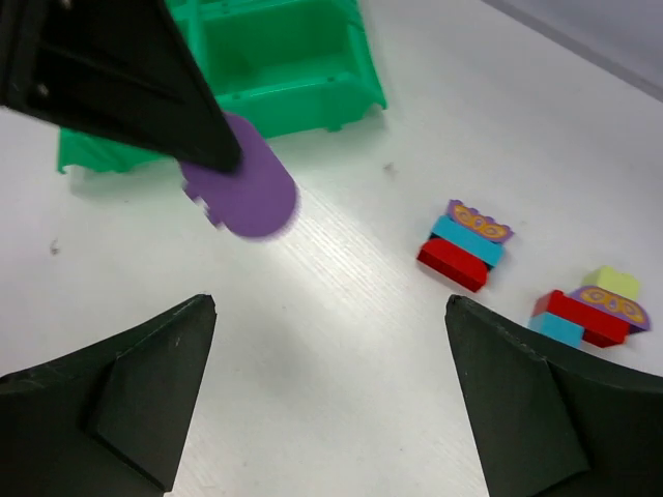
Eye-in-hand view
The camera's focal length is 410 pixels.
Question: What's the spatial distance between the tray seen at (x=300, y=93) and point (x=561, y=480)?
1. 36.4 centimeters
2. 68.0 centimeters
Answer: 1.

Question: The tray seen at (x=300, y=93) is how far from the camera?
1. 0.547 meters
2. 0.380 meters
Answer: 2.

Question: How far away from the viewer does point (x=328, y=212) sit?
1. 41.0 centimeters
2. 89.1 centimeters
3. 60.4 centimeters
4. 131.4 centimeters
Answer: 1.

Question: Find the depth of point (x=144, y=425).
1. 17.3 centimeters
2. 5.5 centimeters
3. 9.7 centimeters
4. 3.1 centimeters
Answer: 3.

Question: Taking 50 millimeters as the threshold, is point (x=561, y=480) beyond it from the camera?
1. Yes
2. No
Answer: 1.

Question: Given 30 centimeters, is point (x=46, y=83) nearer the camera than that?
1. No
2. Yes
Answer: 2.

